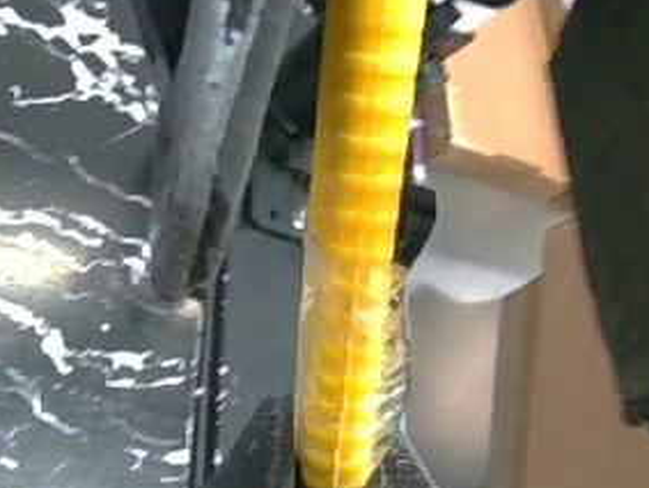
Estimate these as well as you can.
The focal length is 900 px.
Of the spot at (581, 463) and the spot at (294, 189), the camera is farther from the spot at (294, 189).
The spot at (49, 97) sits 50.3cm from the camera.
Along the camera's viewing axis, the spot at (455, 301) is 62.4cm out.
